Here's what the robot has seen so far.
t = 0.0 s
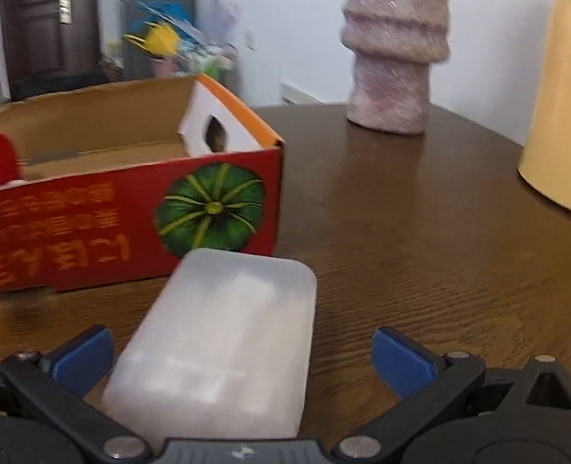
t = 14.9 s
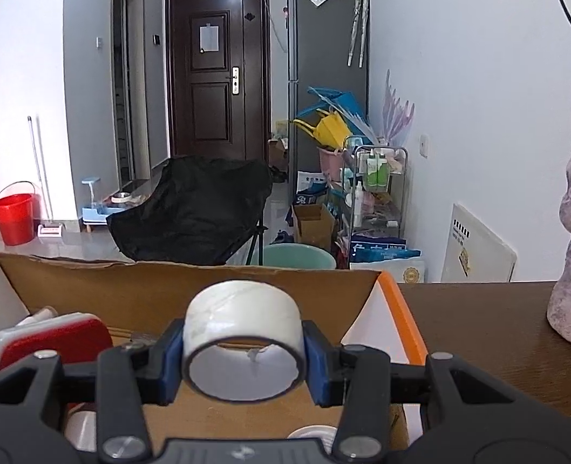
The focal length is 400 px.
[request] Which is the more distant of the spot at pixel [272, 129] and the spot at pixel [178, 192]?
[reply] The spot at pixel [272, 129].
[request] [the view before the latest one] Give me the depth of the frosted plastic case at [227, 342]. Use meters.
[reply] About 0.132 m.
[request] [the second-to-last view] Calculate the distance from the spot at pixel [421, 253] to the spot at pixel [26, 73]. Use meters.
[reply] About 4.836 m.
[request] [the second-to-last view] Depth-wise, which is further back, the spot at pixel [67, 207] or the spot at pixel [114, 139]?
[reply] The spot at pixel [114, 139].
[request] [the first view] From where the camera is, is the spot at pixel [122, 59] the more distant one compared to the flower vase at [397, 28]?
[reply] Yes.
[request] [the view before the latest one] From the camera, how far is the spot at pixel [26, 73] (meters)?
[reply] About 3.599 m.
